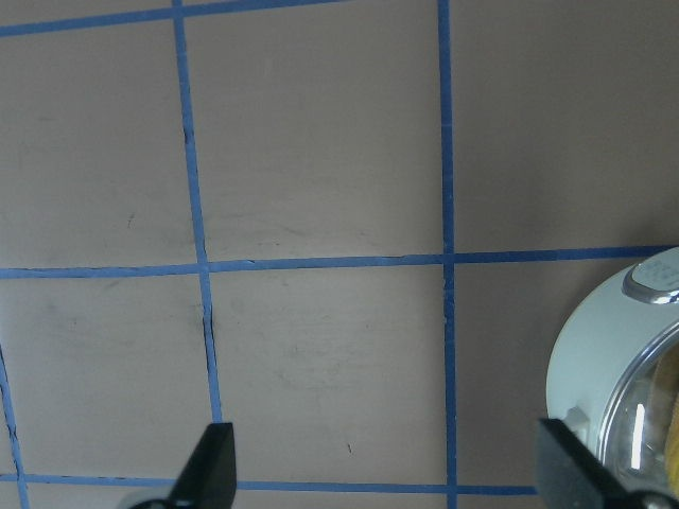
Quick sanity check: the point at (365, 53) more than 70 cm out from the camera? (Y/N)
N
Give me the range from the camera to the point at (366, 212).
46.0 cm from the camera.
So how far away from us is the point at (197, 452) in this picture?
That's 12.7 cm.
